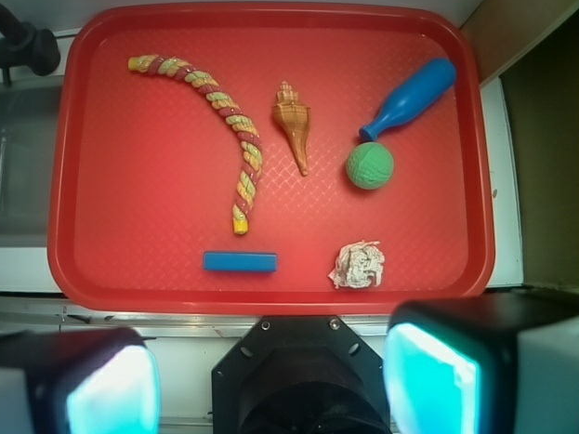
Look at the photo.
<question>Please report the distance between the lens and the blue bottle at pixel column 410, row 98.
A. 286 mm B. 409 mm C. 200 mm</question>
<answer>A. 286 mm</answer>
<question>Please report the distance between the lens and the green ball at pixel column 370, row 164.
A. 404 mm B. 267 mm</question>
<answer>B. 267 mm</answer>
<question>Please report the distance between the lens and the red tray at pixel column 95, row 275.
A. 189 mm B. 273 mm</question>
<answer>B. 273 mm</answer>
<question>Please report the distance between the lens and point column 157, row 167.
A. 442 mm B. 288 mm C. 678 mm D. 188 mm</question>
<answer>B. 288 mm</answer>
